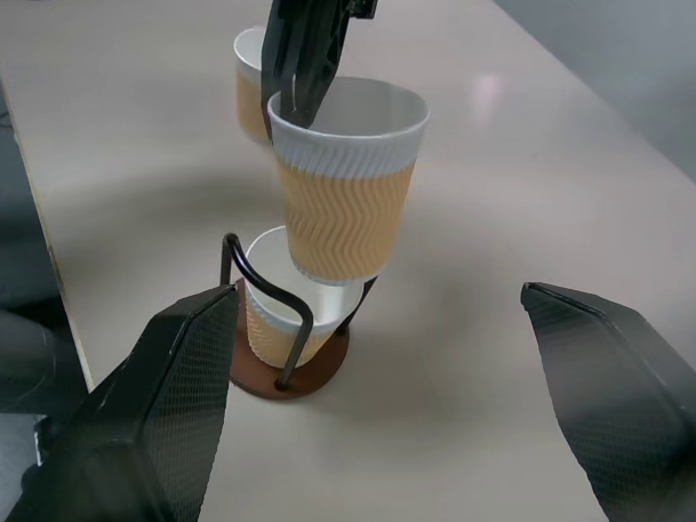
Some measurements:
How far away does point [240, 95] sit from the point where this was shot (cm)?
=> 43.6
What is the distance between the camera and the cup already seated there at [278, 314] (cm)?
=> 24.5
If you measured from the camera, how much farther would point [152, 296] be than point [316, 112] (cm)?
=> 13.5
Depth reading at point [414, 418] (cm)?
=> 34.1
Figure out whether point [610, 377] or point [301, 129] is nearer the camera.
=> point [610, 377]
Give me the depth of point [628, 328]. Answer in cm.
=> 7.3
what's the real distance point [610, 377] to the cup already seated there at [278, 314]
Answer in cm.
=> 19.1
